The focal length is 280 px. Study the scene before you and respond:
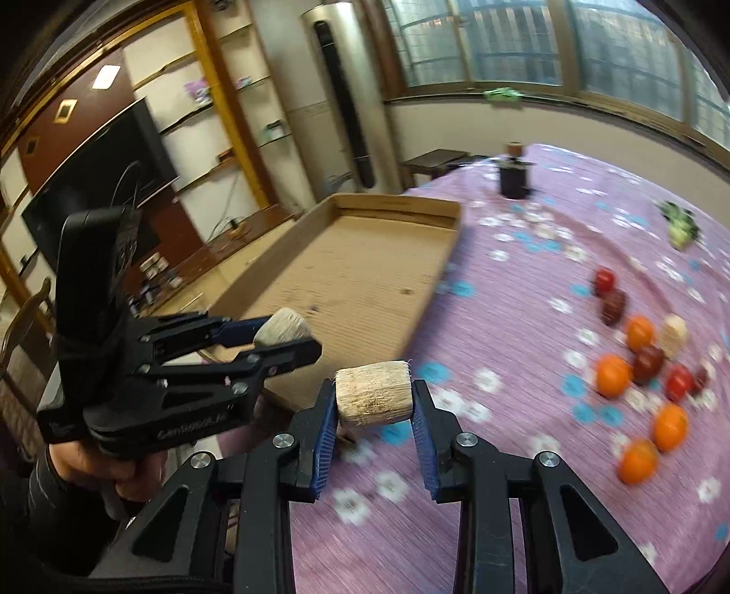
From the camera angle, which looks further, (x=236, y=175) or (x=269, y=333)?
(x=236, y=175)

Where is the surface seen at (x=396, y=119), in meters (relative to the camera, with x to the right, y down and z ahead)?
(0.178, -1.468, 1.734)

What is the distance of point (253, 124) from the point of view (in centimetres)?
151.7

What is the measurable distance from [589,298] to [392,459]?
241mm

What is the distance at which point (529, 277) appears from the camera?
0.865 ft

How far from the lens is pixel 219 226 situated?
181.6cm

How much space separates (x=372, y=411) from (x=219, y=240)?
2071 millimetres

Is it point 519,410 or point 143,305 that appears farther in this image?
point 143,305

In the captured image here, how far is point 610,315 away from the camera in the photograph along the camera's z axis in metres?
0.188

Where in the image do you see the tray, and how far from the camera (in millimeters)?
[365,274], 311 millimeters

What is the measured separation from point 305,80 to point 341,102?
0.399 m

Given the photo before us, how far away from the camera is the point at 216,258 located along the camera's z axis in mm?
1570

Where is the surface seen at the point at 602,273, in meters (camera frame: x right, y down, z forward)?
(0.230, -0.042, 0.208)

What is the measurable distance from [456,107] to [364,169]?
795mm

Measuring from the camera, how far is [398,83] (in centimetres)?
155.9

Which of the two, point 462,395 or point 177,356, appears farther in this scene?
point 462,395

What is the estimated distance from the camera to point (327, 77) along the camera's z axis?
1348 millimetres

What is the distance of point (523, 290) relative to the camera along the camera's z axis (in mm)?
253
